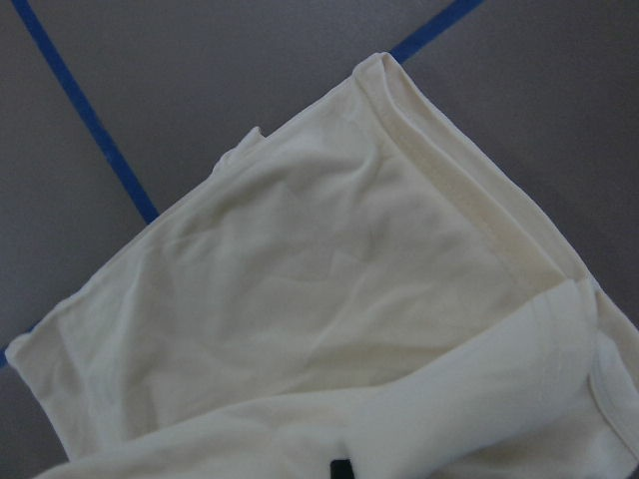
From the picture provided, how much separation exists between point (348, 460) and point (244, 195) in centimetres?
14.1

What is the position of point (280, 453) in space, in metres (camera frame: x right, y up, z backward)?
(-0.019, -0.100, -0.215)

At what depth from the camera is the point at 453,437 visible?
0.186 meters

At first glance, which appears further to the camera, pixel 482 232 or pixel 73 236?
pixel 73 236

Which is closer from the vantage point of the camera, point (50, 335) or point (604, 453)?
point (604, 453)

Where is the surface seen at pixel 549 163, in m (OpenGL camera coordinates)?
(0.116, 0.038, -0.233)

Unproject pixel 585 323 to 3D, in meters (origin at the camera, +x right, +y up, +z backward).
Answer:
(0.113, -0.037, -0.196)

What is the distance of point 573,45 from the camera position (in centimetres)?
23.5

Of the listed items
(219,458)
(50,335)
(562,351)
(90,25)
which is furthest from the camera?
(90,25)

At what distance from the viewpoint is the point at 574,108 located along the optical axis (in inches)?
9.17

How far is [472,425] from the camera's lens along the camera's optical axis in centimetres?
18.6

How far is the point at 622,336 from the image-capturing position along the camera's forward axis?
0.696 ft

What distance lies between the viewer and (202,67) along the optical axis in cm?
27.7

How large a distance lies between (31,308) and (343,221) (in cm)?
20.9

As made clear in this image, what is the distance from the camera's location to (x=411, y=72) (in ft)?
0.818

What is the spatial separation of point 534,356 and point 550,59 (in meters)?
0.152

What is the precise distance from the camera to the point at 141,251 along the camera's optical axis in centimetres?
26.0

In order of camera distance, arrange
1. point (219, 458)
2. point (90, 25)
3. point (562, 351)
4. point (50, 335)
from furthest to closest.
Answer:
point (90, 25), point (50, 335), point (219, 458), point (562, 351)

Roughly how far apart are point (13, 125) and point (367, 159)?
0.787ft

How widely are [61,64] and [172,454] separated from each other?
0.827 feet

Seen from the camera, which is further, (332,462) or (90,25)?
(90,25)

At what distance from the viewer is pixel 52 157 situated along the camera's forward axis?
0.297 m

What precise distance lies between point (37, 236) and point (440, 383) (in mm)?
260
